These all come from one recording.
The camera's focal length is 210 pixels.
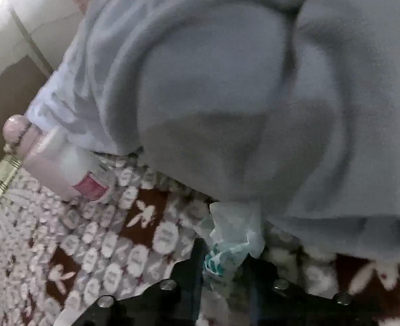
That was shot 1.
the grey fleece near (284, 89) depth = 0.061 m
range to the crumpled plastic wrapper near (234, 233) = 0.096 m
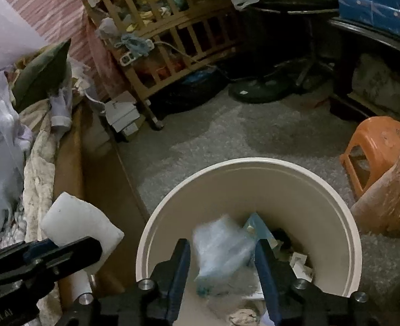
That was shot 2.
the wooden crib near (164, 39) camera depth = 0.882 m
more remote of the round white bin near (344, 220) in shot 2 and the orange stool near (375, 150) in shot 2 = the orange stool
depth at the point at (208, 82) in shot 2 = 1.081 m
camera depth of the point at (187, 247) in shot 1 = 0.143 m
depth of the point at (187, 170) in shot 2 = 0.847 m
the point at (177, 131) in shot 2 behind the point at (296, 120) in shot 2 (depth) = 0.230 m
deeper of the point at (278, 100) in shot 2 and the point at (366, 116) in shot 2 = the point at (278, 100) in shot 2
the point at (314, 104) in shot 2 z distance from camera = 0.848 m
